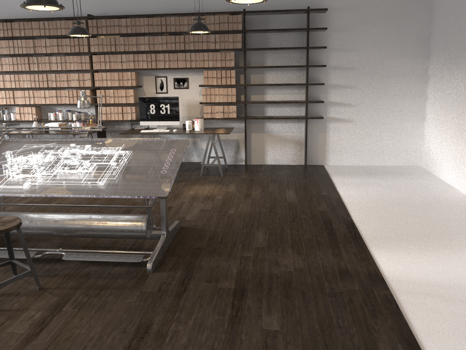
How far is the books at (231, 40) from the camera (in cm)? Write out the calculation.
Edge pixels: (231, 33), (231, 48)
True size ≈ 23.2 cm
Size in the image = 48 - 33 = 15 px
Focal length ≈ 400 px
Distance from the camera = focal length * true size / size in the image = 400 * 23.2 / 15 = 618.7 cm
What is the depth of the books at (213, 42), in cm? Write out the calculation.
Edge pixels: (212, 34), (212, 49)
True size ≈ 23.2 cm
Size in the image = 49 - 34 = 15 px
Distance from the camera = focal length * true size / size in the image = 400 * 23.2 / 15 = 618.7 cm
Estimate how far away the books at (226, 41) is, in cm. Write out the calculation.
Edge pixels: (226, 34), (226, 48)
True size ≈ 23.3 cm
Size in the image = 48 - 34 = 14 px
Distance from the camera = focal length * true size / size in the image = 400 * 23.3 / 14 = 665.7 cm
